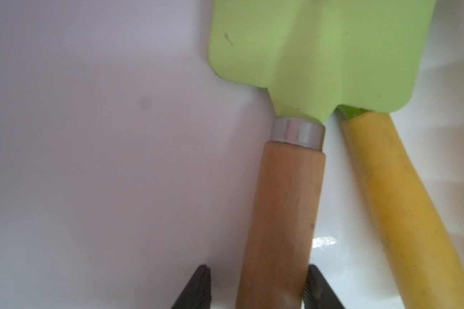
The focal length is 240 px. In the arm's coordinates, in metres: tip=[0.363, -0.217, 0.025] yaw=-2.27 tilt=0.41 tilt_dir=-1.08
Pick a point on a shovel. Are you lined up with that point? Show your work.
Shovel: at (326, 1)
Where the gripper would land: (256, 280)
Error right in the picture ≈ 0.020 m
Error up in the picture ≈ 0.094 m
Picture right, in the arm's axes = (cos(yaw), sin(yaw)) = (cos(-2.27), sin(-2.27)) = (-0.644, -0.765)
Picture up, in the arm's axes = (-sin(yaw), cos(yaw)) = (0.765, -0.644)
Move = error right × picture right + error up × picture up = 0.020 × (-0.644, -0.765) + 0.094 × (0.765, -0.644) = (0.059, -0.076) m
Target = tip + move = (0.363, -0.217) + (0.059, -0.076) = (0.422, -0.293) m
Length of the move = √(0.059² + (-0.076)²) = 0.096 m
Lined up (within 0.02 m)? 0.096 ≥ 0.02, so no
